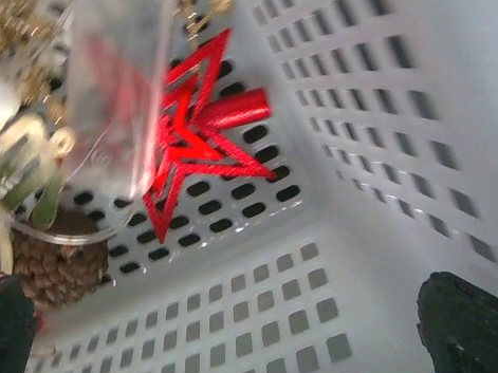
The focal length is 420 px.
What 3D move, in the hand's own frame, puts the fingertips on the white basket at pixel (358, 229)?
56 millimetres right; 32 millimetres down; 70 millimetres forward.
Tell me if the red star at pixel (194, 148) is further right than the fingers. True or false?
False.
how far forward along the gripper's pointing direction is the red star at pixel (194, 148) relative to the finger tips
80 millimetres.
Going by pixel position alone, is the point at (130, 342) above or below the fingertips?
Below.
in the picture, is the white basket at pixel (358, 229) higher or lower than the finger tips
Higher.
